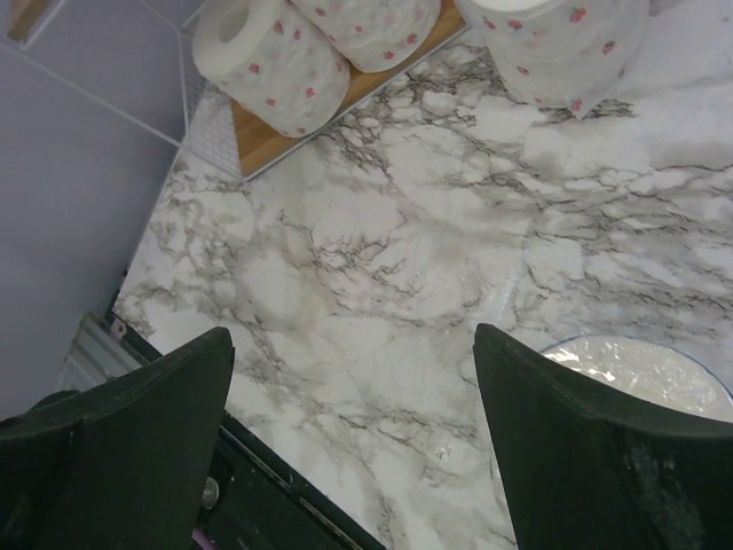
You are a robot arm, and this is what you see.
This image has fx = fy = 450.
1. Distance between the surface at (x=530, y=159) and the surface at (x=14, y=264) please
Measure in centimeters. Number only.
63.9
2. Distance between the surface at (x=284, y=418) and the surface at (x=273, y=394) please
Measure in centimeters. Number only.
2.8
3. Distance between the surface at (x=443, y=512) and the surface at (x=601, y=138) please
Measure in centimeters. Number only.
30.5
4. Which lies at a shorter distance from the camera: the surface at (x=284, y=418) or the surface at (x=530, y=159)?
surface at (x=530, y=159)
